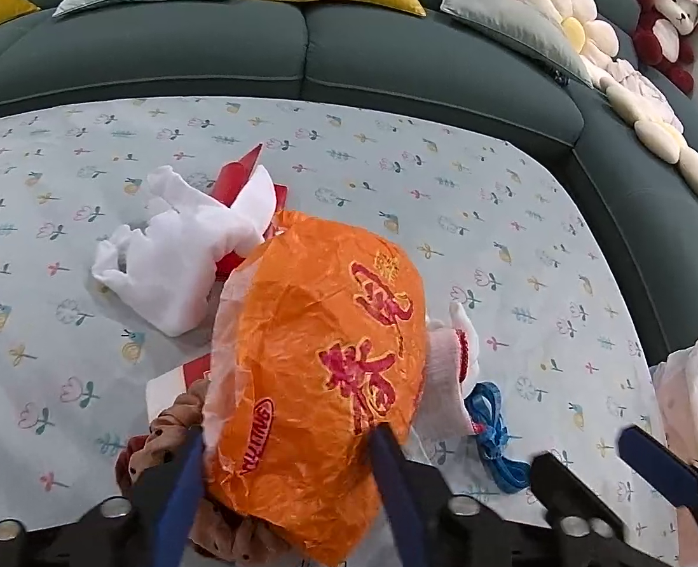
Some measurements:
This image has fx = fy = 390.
### How far is point x=340, y=131 from me, looking through this camera? A rough figure will do. Tell me briefly.
Point x=340, y=131 has a depth from the camera of 347 mm.

### How far is it from point x=35, y=168 over to point x=466, y=430? A rough figure will do. Tell me briefly.
Going straight from point x=35, y=168 to point x=466, y=430 covers 371 mm.

### Quick one: depth of point x=231, y=395? A rough figure will do. Tell me briefly.
Along the camera's viewing axis, point x=231, y=395 is 103 mm out.

### Looking at this photo, what's the depth of point x=466, y=430? A rough figure will do. Tell me briefly.
The distance between the lens and point x=466, y=430 is 173 mm.

### Which of point x=35, y=168 and point x=145, y=550 is at the front, depth-wise? Tell me briefly.
Weighing point x=35, y=168 against point x=145, y=550 for camera distance, the nearer is point x=145, y=550.

### Does point x=580, y=199 appear closer to the camera than point x=34, y=252 in this picture? Return a boolean.
false

